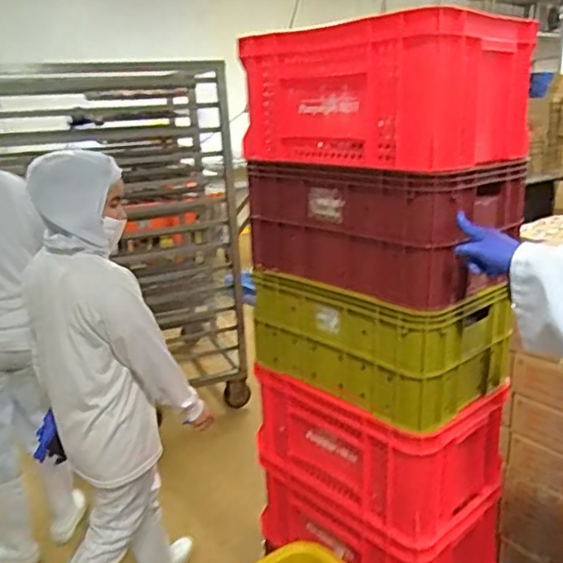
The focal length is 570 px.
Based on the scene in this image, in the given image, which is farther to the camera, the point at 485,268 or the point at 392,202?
the point at 392,202

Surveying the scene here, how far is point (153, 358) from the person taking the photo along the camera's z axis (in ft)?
4.943

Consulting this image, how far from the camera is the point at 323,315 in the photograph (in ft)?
3.874

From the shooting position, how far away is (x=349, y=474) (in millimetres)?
1233

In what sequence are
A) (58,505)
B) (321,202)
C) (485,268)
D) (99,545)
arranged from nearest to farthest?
(485,268) → (321,202) → (99,545) → (58,505)

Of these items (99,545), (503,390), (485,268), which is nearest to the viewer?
(485,268)

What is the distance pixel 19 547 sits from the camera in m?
2.048

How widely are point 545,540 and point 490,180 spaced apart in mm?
1137

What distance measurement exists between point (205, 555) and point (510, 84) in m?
1.930

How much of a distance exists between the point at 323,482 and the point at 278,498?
20.4cm

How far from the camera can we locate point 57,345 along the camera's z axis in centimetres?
154.4

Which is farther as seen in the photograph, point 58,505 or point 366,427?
point 58,505

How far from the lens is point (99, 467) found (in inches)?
59.67

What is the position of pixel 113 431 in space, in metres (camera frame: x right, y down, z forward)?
(-0.436, 0.389, 1.504)

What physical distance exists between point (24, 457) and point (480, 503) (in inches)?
59.15

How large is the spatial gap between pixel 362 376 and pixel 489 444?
0.346 metres

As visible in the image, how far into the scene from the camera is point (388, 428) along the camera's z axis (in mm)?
1111

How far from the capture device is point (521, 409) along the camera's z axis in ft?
5.261

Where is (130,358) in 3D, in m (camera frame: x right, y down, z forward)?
(-0.384, 0.197, 1.472)

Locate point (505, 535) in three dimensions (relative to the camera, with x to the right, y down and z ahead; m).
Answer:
(0.670, 0.760, 1.714)

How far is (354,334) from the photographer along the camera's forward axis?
113.9cm

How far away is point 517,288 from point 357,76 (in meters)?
0.468

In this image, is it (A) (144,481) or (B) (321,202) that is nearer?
(B) (321,202)
